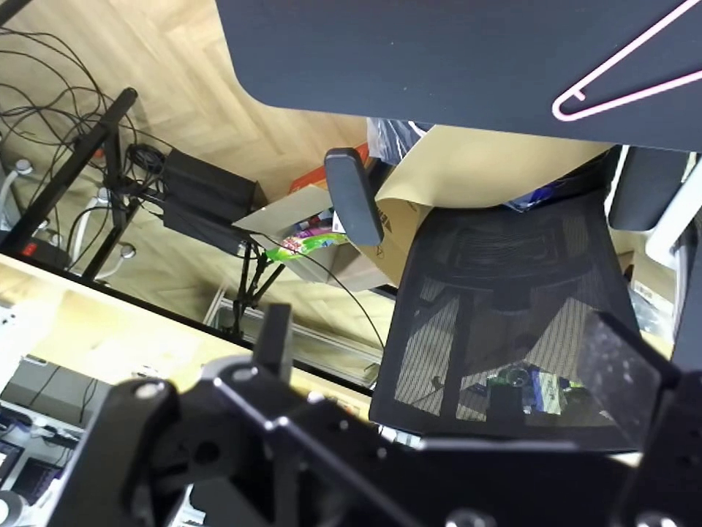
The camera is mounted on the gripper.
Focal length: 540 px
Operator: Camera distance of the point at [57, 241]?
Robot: Close to 2474 mm.
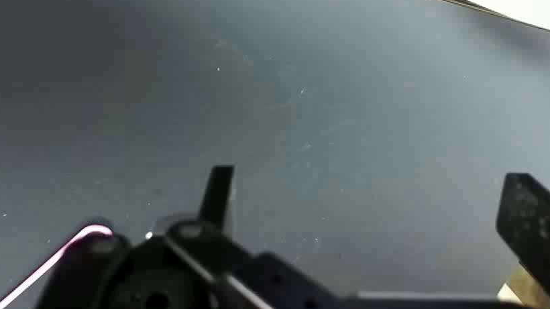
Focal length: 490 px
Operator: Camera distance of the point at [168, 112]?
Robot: Close to 530 mm.
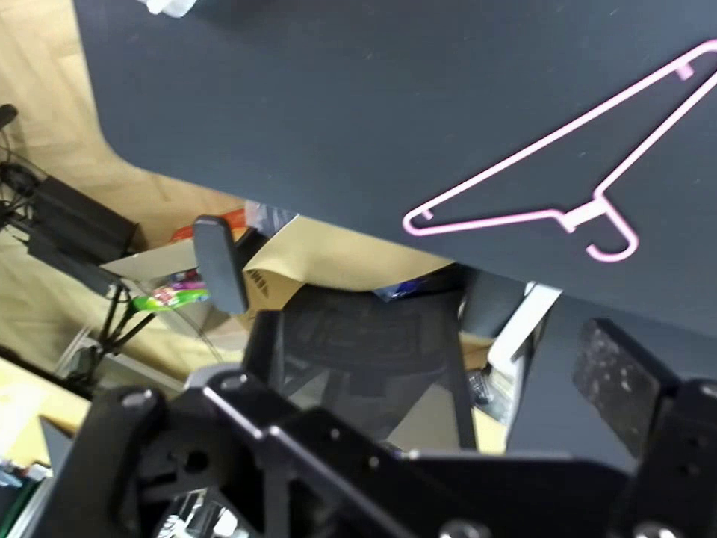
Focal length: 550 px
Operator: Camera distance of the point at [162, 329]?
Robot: Close to 2459 mm.
